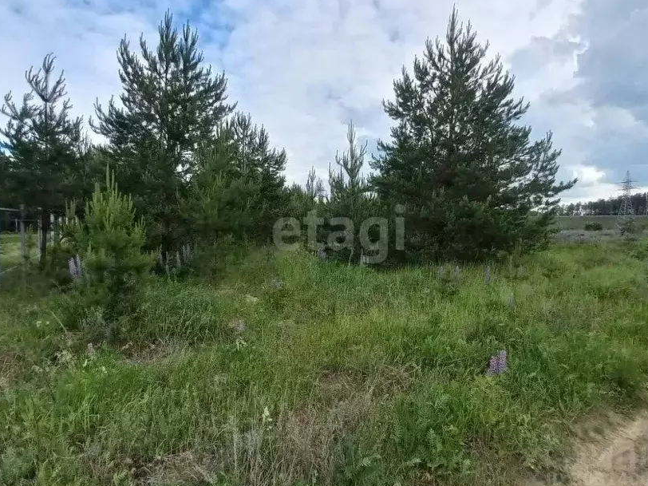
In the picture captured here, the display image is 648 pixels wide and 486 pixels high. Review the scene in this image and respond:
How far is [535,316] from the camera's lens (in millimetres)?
4733

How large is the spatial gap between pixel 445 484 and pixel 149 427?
188 centimetres

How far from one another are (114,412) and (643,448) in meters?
3.72

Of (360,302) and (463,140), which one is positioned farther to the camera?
(463,140)

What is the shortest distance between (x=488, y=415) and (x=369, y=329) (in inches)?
62.4

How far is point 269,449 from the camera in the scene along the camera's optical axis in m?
2.24

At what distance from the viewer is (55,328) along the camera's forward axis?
4228mm

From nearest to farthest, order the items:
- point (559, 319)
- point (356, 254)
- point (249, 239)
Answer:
point (559, 319) < point (356, 254) < point (249, 239)

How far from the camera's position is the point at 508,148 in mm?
8605

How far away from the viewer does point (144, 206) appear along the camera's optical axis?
7.78 metres

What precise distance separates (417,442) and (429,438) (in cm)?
8

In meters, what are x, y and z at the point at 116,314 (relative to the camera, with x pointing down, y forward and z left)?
(0.80, 4.37, 2.32)

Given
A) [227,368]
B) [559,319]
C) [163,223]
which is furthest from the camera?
[163,223]

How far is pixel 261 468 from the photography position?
6.92ft

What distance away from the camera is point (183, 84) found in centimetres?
855

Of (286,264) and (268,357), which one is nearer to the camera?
(268,357)

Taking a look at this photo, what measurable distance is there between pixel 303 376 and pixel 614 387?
9.24ft

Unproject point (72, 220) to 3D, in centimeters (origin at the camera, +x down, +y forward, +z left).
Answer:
(-31, 525, 340)

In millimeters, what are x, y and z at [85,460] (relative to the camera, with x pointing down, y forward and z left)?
(1206, 2178, 1315)

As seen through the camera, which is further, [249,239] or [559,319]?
[249,239]

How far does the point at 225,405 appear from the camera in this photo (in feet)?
8.84

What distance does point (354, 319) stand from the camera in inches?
179

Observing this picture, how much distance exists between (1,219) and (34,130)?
244 centimetres
